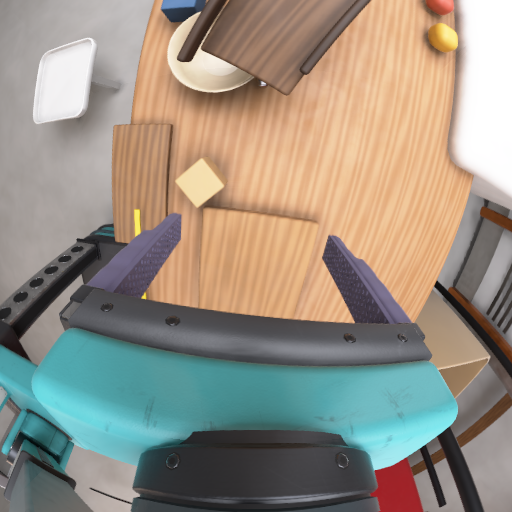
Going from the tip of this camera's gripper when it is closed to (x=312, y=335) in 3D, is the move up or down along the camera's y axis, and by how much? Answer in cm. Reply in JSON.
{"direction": "down", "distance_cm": 4.3}

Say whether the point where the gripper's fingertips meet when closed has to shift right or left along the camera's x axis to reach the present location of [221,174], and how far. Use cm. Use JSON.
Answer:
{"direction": "left", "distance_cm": 4.8}

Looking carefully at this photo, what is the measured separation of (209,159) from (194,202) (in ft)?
0.220

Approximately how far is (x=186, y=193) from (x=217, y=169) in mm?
58

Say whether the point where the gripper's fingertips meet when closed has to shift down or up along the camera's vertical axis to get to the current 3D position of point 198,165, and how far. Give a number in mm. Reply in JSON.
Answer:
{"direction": "up", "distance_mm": 100}

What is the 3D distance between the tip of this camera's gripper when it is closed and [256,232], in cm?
15.7

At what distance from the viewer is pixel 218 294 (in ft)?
1.358

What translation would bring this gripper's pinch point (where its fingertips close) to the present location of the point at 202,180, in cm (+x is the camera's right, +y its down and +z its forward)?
(-6.8, -8.1, 9.1)

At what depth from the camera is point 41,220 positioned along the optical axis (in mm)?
1167

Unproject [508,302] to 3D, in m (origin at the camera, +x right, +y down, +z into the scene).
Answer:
(1.460, 0.269, 0.820)

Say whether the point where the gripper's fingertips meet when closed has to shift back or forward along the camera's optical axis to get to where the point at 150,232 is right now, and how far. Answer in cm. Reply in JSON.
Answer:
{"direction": "back", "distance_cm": 5.5}

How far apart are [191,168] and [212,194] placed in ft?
0.147

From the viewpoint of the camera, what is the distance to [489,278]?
0.999 meters

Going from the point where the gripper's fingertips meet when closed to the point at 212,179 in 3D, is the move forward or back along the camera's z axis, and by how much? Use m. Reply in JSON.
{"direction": "forward", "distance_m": 0.091}

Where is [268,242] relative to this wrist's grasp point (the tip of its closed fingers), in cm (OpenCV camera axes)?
(2.1, -0.4, 16.3)

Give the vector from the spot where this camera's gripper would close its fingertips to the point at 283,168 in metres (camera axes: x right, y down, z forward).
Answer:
(0.042, -0.113, 0.132)

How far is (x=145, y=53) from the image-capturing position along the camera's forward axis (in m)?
0.249

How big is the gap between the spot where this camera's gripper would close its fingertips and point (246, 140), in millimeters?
188

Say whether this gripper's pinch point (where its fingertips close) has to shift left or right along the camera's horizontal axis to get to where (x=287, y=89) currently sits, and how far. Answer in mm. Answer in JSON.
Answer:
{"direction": "right", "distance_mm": 33}

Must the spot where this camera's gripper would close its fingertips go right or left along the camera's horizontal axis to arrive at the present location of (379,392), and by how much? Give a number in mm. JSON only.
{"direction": "right", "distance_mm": 36}
